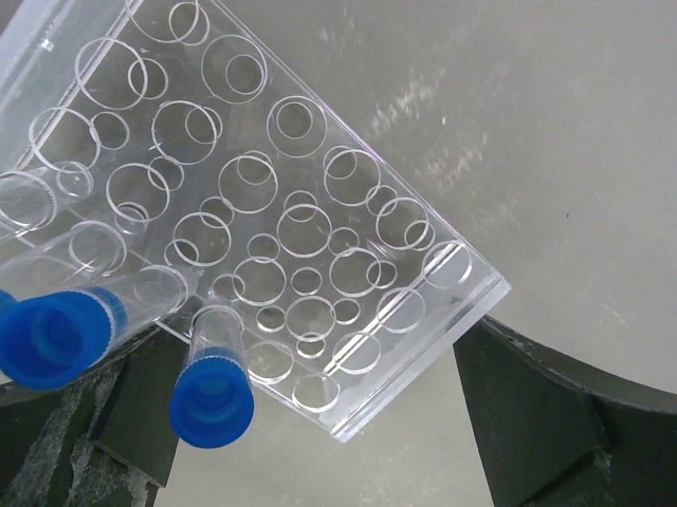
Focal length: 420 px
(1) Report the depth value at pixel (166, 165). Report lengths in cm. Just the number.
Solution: 13.5
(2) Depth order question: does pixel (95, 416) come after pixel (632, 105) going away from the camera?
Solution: no
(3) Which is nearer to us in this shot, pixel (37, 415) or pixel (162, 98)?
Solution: pixel (37, 415)
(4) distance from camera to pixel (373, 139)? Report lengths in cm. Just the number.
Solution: 13.8
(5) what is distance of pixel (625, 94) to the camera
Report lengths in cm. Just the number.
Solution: 14.4
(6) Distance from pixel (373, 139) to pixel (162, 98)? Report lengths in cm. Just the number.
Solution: 6.8
